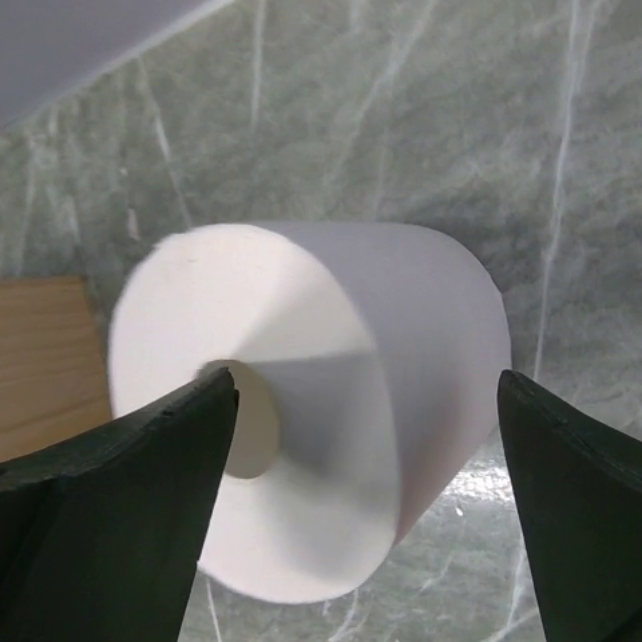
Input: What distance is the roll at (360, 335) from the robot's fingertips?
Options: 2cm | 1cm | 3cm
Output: 3cm
